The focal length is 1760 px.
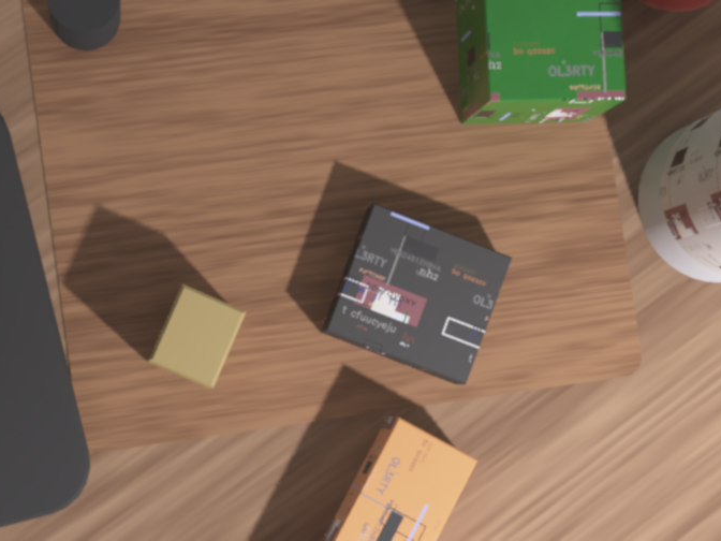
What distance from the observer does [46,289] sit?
35.28 inches

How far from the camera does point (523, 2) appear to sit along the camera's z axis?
34.35 inches

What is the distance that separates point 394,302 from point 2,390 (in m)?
0.203

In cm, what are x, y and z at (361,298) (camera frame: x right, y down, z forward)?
(0.0, 1.4, 89.8)

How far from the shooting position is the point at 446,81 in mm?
940

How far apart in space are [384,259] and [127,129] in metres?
0.150

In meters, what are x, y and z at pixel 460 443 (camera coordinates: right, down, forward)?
(0.053, 0.091, 0.928)

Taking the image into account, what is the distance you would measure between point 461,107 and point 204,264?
0.160 meters

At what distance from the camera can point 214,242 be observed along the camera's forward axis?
0.917m

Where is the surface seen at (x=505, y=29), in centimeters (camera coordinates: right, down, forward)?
(7.2, -11.9, 87.0)

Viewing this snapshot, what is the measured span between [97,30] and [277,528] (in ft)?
0.886

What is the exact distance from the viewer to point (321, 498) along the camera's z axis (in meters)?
0.916

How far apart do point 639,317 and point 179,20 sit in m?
0.291

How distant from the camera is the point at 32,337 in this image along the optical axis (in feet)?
2.928

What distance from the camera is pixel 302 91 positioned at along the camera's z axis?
92.9 centimetres

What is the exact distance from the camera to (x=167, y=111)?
0.919m

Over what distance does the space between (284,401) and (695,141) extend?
0.248 metres

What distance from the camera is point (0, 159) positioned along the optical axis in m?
0.897
